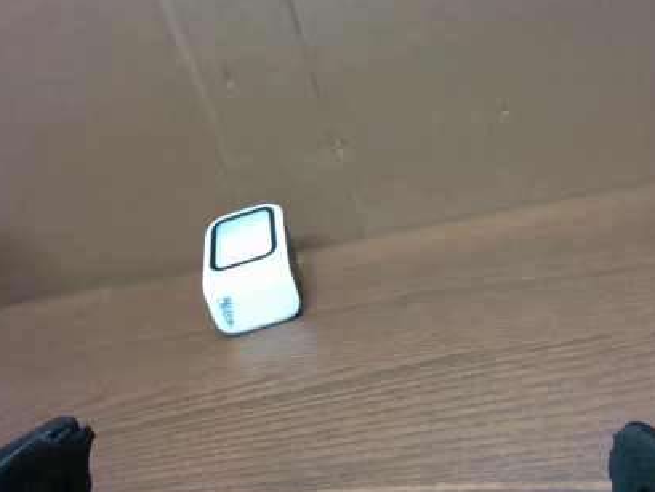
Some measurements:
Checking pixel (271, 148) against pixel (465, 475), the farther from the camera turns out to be pixel (271, 148).
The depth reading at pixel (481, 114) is 56 cm.
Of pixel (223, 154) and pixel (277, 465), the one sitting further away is pixel (223, 154).
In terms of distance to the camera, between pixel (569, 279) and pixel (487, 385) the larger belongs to pixel (569, 279).
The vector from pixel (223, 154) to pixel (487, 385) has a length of 44 cm.
